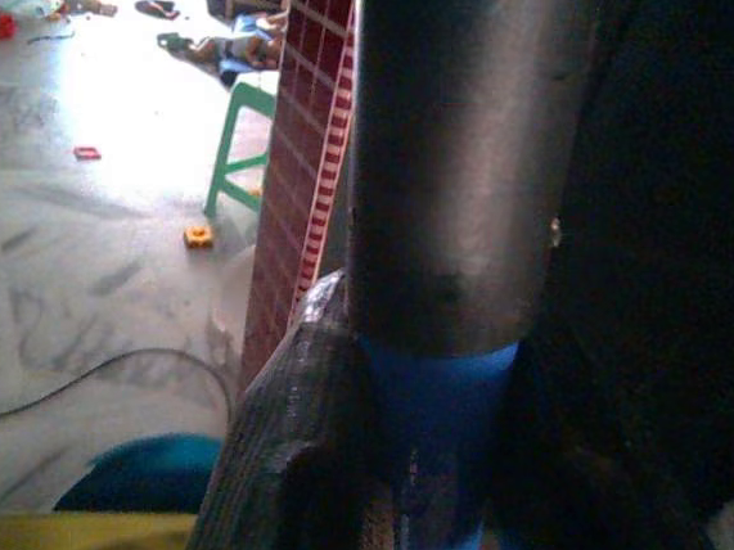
what depth is the surface at (364, 414) at
about 6.2 centimetres
Depth check: is the surface at (124, 458) in front of the surface at (307, 89) from the camera's point of view? Write 1 for yes and 0 for no.
0
What's the distance to the surface at (399, 285) from the camera position?
about 6.0 centimetres
Tell me the distance between the surface at (307, 89) and the surface at (134, 449).
about 50.4 centimetres
Which one is less deep in the scene, the surface at (435, 488) or the surface at (30, 378)?
the surface at (435, 488)
